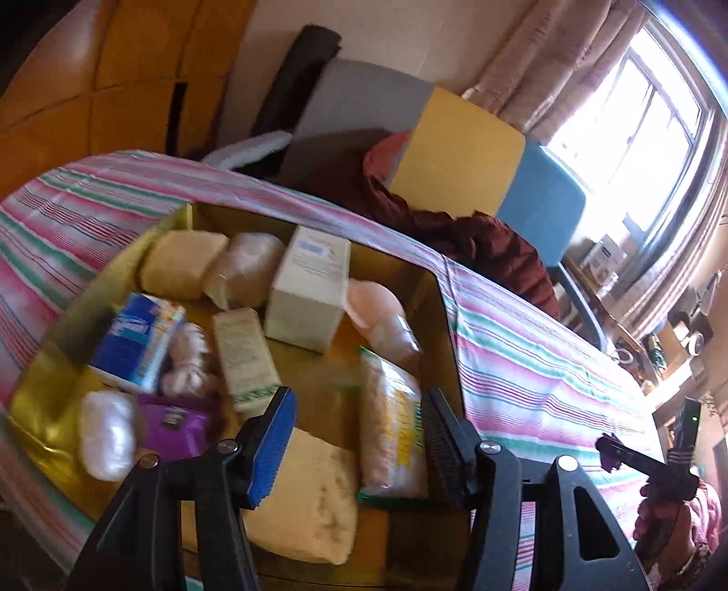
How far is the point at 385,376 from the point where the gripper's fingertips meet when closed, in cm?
5.4

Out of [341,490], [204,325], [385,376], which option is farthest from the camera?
[204,325]

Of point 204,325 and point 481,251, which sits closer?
point 204,325

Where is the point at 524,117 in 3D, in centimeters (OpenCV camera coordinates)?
(64.7, -77.6, 72.7)

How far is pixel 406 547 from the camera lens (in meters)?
0.136

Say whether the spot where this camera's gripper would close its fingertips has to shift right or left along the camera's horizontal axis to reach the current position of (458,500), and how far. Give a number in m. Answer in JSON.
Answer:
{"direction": "right", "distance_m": 0.029}

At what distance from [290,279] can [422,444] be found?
14.1 cm

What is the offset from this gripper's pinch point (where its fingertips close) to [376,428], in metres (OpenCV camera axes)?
(0.012, 0.032, 0.027)

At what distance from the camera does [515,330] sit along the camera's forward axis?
380mm

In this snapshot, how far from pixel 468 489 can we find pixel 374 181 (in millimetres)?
703

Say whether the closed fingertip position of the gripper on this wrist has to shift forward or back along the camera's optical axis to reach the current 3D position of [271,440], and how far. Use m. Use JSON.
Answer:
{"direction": "back", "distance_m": 0.046}

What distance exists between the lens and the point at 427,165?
805 millimetres

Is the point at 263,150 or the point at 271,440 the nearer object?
the point at 271,440

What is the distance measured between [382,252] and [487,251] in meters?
0.445

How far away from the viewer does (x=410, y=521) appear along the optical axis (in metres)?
0.151

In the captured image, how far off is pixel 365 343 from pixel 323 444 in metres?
0.118

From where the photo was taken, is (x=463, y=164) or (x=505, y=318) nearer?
(x=505, y=318)

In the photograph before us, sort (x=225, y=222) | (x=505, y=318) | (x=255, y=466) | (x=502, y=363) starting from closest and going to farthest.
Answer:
(x=255, y=466) → (x=225, y=222) → (x=502, y=363) → (x=505, y=318)

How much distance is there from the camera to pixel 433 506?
143 millimetres

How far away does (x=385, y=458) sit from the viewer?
14.3cm

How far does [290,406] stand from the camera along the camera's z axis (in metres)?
0.109

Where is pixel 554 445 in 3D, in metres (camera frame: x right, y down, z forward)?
(0.234, 0.152, 0.244)

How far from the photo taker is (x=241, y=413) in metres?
0.140

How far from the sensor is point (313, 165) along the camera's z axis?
0.849 meters

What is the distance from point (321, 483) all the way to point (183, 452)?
0.074 metres

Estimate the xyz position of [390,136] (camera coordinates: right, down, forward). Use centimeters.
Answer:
(9.7, -52.8, 68.9)

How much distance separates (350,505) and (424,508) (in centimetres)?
6.0
